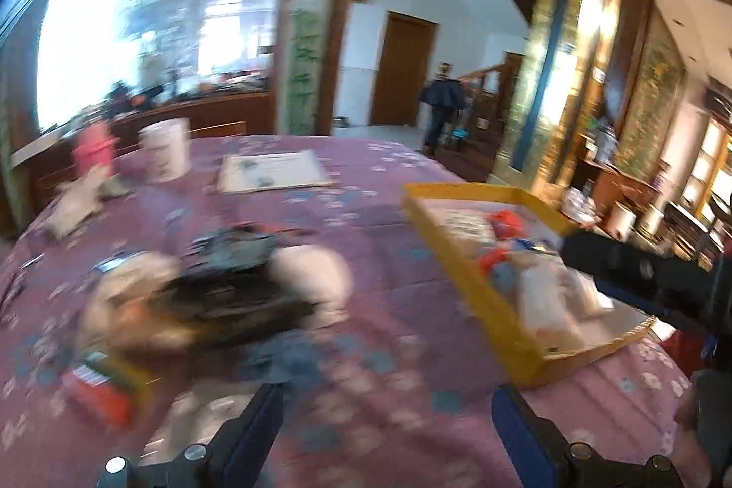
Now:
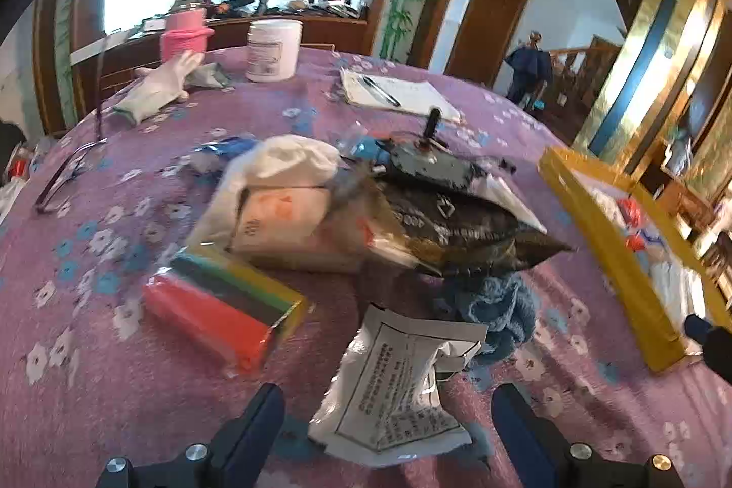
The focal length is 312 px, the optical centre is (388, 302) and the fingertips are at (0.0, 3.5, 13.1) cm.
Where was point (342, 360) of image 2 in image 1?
[170, 420]
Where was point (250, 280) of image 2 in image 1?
[119, 368]
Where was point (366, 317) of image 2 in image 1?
[193, 386]
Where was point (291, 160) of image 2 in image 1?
[130, 280]
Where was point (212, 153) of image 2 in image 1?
[101, 271]
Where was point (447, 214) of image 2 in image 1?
[230, 296]
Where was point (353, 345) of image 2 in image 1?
[177, 408]
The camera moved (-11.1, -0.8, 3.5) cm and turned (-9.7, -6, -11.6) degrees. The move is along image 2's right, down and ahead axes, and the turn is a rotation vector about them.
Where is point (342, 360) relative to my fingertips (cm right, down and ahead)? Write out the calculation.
Match in image 1: (170, 420)
Lens distortion: too large to triangulate
Estimated depth ≈ 14.3 cm
Right of the camera = (x - centre x) × depth / focal length = (342 - 388) × 14.3 / 312 = -2.1 cm
Down from the camera = (y - centre y) × depth / focal length = (360 - 302) × 14.3 / 312 = 2.7 cm
From the fingertips = (right, down, depth) - fingertips = (-2.1, 2.7, 14.3) - (0.0, 3.5, 13.1) = (-2.1, -0.8, 1.2) cm
If I closed now, would that point be between the fingertips? maybe
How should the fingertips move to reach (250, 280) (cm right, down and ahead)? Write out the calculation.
Match in image 1: (119, 368)
Lens distortion: too large to triangulate
Estimated depth ≈ 14.6 cm
Right of the camera ≈ -6.9 cm
Down from the camera ≈ -1.1 cm
From the fingertips = (right, down, depth) - fingertips = (-6.9, -1.1, 14.6) - (0.0, 3.5, 13.1) = (-6.9, -4.6, 1.5) cm
If I closed now, would that point be between the fingertips? no
